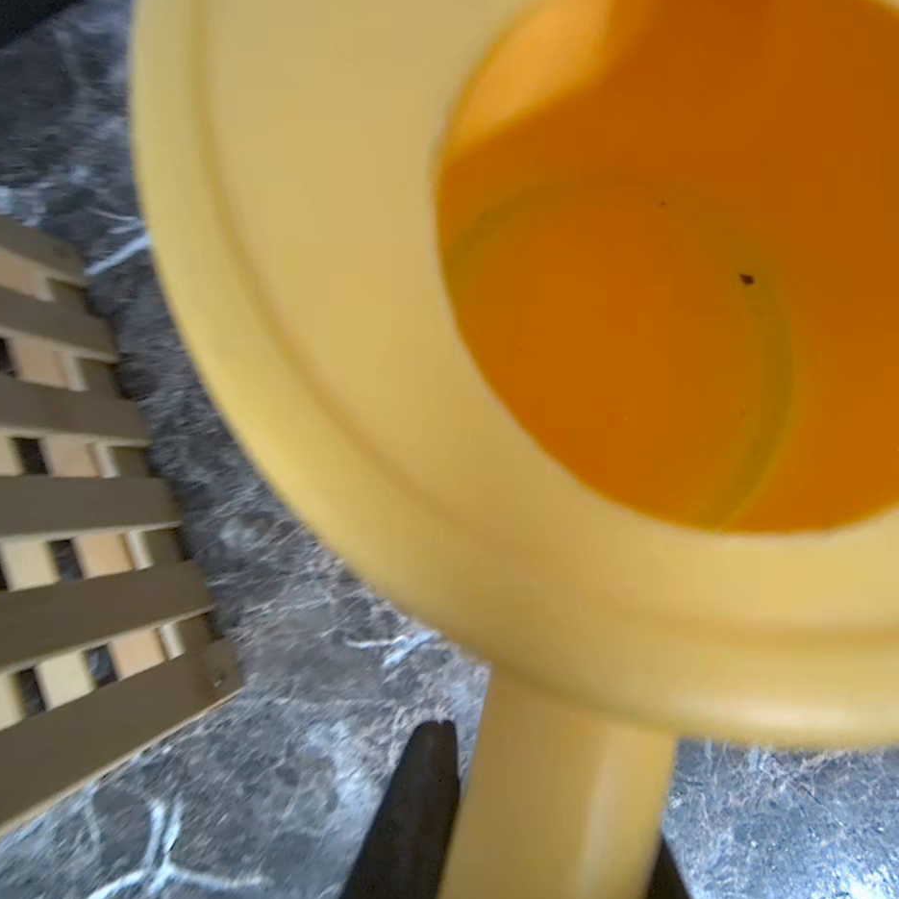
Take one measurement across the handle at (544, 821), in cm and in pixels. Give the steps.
True size ≈ 1.8 cm
Opposite edges: (462, 802), (656, 849)
Size in the image = √((656 − 462)² + (849 − 802)²) = 200 px
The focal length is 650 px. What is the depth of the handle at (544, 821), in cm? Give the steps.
Depth = focal length × true size / size in the image = 650 × 1.8 / 200 = 5.8 cm
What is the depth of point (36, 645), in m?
0.190
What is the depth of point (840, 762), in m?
0.235
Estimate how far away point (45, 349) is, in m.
0.274
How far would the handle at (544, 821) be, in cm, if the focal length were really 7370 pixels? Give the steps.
Depth = focal length × true size / size in the image = 7370 × 1.8 / 200 = 66.3 cm
